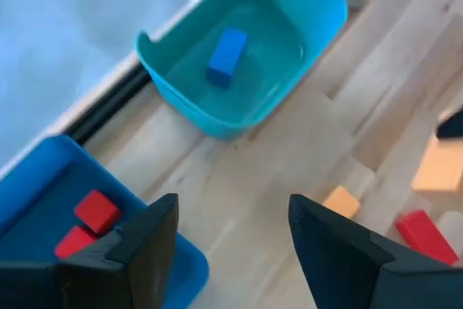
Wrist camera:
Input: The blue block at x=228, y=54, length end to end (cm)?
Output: 6.7
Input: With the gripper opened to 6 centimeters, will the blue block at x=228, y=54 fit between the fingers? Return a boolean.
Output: True
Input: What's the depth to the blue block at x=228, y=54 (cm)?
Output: 31.4
